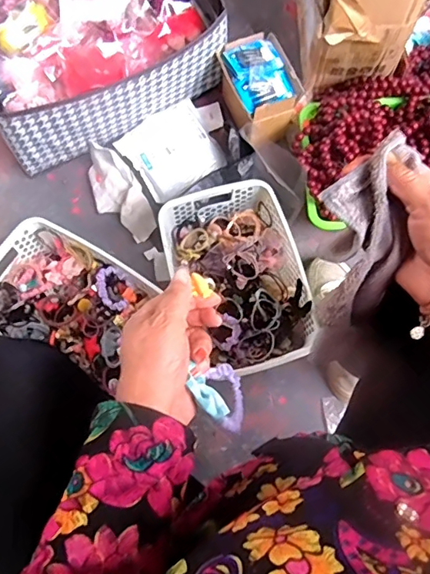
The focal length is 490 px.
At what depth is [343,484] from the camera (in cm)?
26.9

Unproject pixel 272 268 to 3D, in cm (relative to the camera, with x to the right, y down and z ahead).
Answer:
(9.5, -3.0, 80.0)

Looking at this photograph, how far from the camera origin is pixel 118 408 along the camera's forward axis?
32.6 centimetres

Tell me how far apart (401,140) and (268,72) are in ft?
1.796

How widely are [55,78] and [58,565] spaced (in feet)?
2.448

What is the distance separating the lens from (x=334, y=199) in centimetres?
36.2

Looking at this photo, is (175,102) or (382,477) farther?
(175,102)

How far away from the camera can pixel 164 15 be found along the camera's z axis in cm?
85.1

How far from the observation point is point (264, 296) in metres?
0.796

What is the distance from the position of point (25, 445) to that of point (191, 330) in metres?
0.172

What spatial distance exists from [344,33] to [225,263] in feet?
1.324

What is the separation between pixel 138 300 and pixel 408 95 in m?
0.584

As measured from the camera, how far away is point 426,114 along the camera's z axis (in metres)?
0.823

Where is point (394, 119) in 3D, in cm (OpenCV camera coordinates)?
(30.5, -28.4, 83.0)

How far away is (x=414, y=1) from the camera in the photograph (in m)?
0.735

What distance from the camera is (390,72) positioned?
885 millimetres

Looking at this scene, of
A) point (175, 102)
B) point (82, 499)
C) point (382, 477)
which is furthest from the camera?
point (175, 102)

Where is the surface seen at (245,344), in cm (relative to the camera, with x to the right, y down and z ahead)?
(4.9, 9.0, 76.3)

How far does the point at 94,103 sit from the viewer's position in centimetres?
76.3

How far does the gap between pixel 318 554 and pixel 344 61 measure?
83.4cm

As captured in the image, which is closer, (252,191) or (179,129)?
(252,191)

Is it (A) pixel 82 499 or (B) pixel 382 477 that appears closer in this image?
(B) pixel 382 477

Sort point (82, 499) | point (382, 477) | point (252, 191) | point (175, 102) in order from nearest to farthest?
1. point (382, 477)
2. point (82, 499)
3. point (252, 191)
4. point (175, 102)
